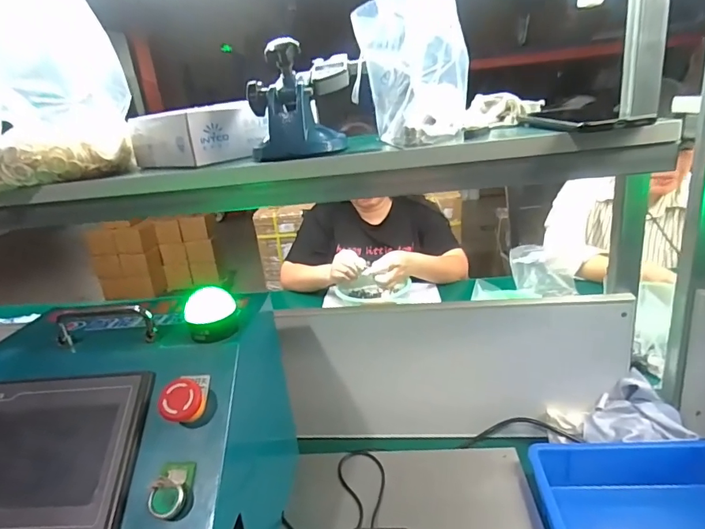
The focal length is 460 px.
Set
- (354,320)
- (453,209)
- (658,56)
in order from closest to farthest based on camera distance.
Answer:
(658,56) → (354,320) → (453,209)

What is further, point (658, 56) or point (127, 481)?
point (658, 56)

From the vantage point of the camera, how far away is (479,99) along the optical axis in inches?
23.94

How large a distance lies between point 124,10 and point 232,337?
1.394ft

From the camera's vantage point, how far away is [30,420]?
434mm

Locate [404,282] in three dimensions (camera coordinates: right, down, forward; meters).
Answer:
(0.127, 0.044, 1.122)

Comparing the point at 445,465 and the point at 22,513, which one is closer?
the point at 22,513

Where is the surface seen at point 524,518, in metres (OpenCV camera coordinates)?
(0.198, 0.293, 0.525)

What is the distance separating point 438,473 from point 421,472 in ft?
0.07

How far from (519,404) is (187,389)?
0.51m

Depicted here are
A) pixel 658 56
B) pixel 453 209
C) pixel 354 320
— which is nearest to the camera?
pixel 658 56

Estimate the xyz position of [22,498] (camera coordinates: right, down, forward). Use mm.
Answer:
(-289, 205, 402)

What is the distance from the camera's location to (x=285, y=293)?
130.9 centimetres

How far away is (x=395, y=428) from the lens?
0.73 m

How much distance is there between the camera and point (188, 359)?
46.0cm

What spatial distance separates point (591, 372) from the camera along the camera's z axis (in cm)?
64.4

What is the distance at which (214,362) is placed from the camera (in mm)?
452

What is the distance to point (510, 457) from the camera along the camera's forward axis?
61.9cm

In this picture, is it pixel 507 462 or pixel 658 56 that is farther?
pixel 507 462

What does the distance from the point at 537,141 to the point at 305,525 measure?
1.688ft

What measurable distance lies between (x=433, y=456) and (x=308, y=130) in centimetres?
46.6

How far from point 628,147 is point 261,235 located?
1961mm

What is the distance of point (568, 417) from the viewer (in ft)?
2.13
